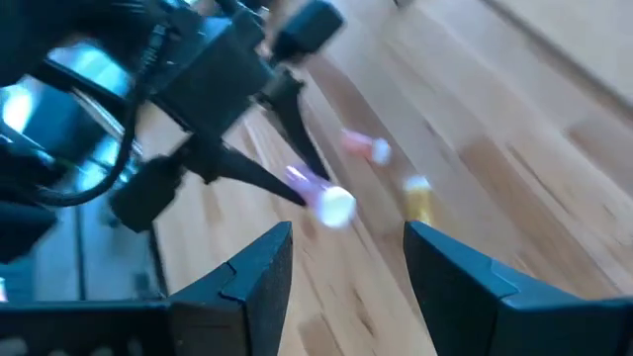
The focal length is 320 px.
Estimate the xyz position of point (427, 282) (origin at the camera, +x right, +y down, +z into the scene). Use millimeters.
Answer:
(28, 28, 86)

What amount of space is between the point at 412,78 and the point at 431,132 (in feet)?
0.268

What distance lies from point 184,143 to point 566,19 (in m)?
0.420

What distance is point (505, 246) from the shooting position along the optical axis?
12.35 inches

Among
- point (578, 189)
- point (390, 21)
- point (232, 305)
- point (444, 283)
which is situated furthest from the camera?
point (390, 21)

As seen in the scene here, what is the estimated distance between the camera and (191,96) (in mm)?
169

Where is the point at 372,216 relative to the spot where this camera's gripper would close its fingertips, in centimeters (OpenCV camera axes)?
(4.8, 2.7, 27.2)

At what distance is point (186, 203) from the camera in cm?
52.4

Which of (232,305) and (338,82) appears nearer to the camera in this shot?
(232,305)

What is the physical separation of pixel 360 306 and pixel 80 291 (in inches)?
84.18

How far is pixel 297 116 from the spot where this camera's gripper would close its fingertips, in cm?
12.6

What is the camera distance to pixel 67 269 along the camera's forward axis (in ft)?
6.425

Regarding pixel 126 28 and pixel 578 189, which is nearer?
pixel 126 28

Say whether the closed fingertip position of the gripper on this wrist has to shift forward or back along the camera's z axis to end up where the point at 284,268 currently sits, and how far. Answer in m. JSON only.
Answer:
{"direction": "back", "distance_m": 0.022}

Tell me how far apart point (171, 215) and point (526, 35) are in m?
0.562

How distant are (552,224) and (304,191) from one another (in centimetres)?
24.3

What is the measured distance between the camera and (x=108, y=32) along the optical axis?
0.195 metres

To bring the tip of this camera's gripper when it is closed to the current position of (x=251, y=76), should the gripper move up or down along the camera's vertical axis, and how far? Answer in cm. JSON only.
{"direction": "up", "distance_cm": 7.6}

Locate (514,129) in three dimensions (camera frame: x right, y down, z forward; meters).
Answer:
(0.206, -0.052, 0.342)

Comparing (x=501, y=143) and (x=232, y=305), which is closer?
(x=232, y=305)

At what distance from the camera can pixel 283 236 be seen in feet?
0.295

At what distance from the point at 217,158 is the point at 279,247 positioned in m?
0.118

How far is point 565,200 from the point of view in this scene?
0.997 feet

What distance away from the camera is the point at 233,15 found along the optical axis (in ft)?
0.568

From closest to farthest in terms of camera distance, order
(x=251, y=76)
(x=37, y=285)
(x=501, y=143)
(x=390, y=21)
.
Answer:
(x=251, y=76) → (x=501, y=143) → (x=390, y=21) → (x=37, y=285)

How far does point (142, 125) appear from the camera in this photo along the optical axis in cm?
64.9

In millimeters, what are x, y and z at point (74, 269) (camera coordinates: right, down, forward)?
(-1511, 559, 1922)
